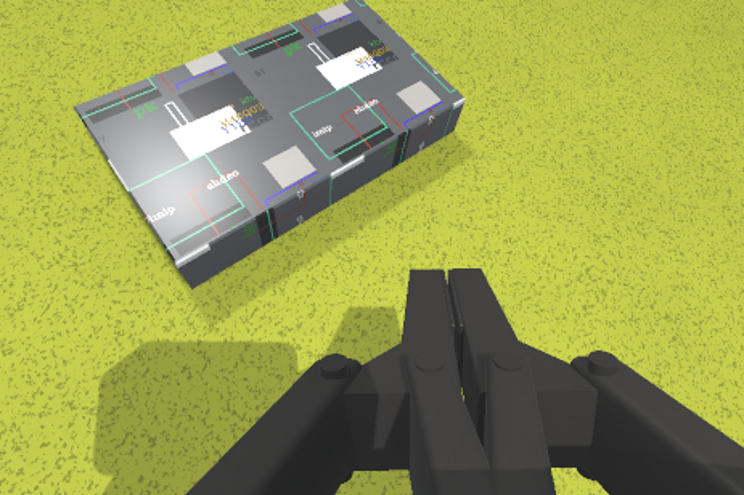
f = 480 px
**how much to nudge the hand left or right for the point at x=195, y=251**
left 8.4cm

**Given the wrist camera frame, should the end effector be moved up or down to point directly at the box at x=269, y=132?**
up

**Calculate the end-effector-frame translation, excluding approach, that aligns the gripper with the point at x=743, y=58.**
right 21.9cm, up 5.7cm

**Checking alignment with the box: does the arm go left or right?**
left

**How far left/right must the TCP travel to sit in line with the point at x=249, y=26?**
left 9.5cm

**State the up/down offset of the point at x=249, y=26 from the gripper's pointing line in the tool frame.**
up 7.4cm

